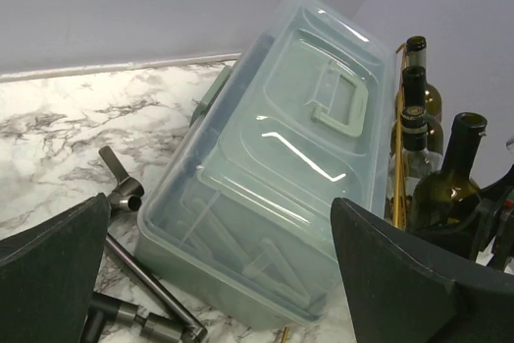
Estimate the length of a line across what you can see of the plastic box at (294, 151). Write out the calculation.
True size: about 42.5 cm
Opposite edges: (207, 302), (364, 33)
Apparent size = sqrt((364 - 207)^2 + (302 - 33)^2) = 311 px
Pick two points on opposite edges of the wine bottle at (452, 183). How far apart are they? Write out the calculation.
True size: about 12.5 cm
Opposite edges: (429, 226), (486, 125)
Apparent size = sqrt((486 - 429)^2 + (226 - 125)^2) = 116 px
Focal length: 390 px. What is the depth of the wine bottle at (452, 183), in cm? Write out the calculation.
Distance = focal length * true size / apparent size = 390 * 12.5 / 116 = 42.0 cm
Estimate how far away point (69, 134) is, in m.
0.512
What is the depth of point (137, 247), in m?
0.415
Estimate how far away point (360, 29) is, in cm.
56.5
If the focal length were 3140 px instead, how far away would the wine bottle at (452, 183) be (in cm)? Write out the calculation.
Distance = focal length * true size / apparent size = 3140 * 12.5 / 116 = 338.4 cm
